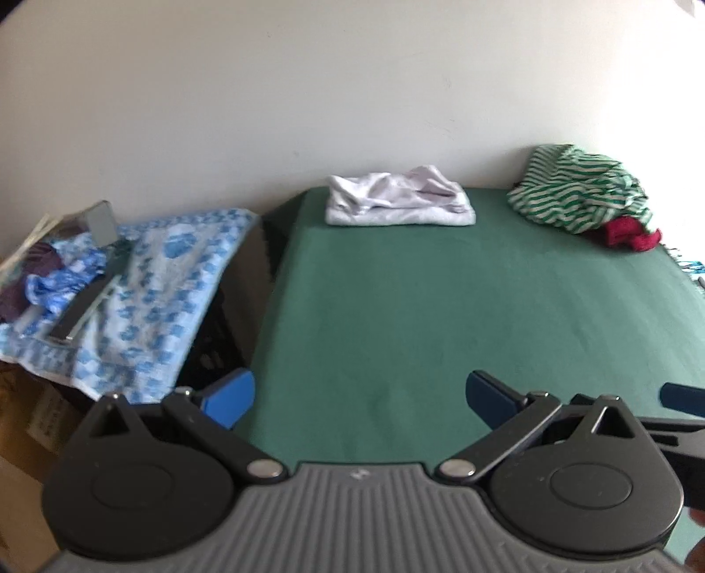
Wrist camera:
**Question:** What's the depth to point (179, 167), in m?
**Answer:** 0.602 metres

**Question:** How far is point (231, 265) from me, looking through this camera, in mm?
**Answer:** 767 millimetres

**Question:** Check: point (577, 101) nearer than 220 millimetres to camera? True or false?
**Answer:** false

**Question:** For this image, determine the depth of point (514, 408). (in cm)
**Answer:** 9.7 centimetres

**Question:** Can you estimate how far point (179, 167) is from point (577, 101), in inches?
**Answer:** 35.0 inches

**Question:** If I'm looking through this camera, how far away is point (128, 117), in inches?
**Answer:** 19.9 inches

